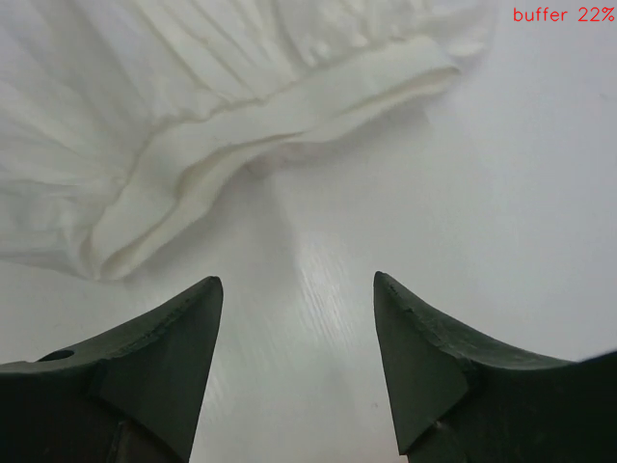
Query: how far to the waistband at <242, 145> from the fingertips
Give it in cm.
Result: 15.3
